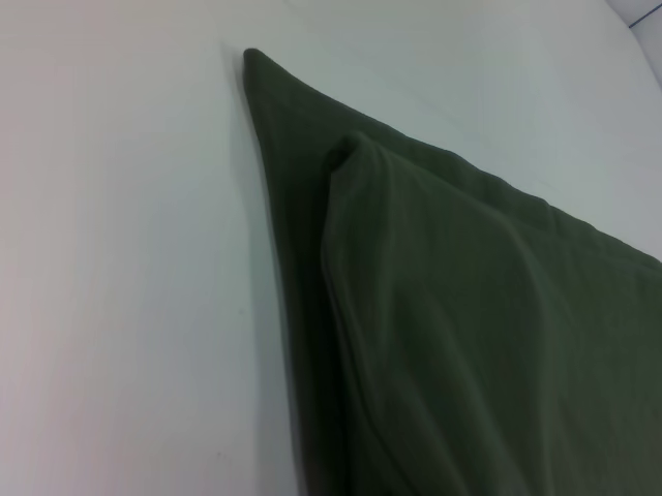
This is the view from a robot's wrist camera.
what depth is the shirt at (455,311) at
=> 0.275 m
Point (107,101) is how far from the camera?
=> 0.206 m
Determine whether point (601,104) is positioned farther from the camera than point (652,393).
=> yes
Who is nearer to the camera, point (99,281) or point (485,109)?
=> point (99,281)
